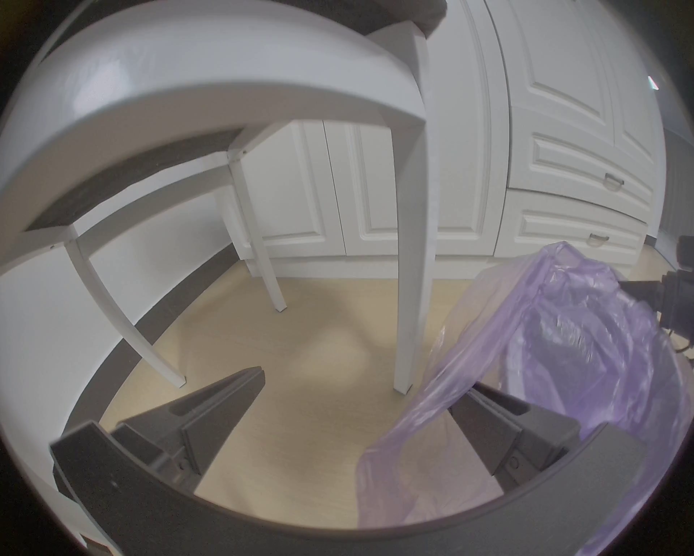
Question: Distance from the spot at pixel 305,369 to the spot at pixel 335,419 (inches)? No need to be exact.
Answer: 5 inches.

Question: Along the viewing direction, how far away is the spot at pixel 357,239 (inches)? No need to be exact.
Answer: 19 inches.

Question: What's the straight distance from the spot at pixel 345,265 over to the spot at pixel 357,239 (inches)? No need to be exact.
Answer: 4 inches.

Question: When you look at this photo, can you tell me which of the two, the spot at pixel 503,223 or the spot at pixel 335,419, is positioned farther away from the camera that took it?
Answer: The spot at pixel 503,223.

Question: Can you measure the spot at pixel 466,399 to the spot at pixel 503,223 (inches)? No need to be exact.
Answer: 19 inches.

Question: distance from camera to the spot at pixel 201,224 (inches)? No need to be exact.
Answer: 25 inches.

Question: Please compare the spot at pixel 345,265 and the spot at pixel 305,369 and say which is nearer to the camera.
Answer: The spot at pixel 305,369.

